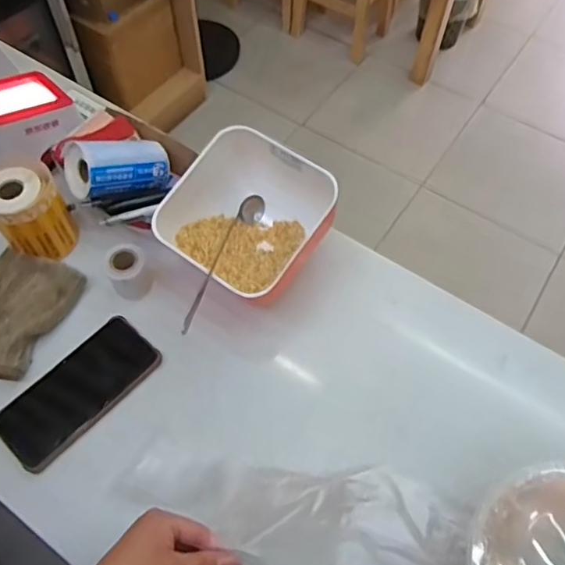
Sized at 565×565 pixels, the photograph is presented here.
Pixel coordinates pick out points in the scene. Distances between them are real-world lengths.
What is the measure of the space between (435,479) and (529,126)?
2020 millimetres

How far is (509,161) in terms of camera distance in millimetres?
2057

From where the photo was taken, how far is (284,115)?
211.9 cm

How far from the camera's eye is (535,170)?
80.60 inches

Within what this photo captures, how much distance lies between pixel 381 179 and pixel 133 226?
1428mm

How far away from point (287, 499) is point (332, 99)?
76.61 inches

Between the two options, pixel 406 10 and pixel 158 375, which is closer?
pixel 158 375

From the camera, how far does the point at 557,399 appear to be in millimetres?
597

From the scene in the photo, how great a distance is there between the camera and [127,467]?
555 mm

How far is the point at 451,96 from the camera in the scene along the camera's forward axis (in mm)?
2229

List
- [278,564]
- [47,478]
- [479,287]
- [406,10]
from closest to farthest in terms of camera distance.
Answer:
[278,564] < [47,478] < [479,287] < [406,10]

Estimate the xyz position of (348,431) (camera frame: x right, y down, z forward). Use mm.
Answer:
(69, 155, 579)

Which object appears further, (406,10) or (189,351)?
(406,10)

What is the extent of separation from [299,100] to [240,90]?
0.24 metres

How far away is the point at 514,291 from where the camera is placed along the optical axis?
5.830ft

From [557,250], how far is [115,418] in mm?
1712

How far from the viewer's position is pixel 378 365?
0.60 meters

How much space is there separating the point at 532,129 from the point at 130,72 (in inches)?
61.00

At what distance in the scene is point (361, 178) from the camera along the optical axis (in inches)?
76.77

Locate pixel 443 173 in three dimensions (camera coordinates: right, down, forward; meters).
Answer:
(0.586, -0.396, 1.983)

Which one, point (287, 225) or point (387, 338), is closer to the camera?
point (387, 338)

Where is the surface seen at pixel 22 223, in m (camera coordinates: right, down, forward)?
(-0.286, -0.065, 0.610)

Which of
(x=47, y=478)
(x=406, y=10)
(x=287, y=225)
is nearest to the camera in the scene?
(x=47, y=478)
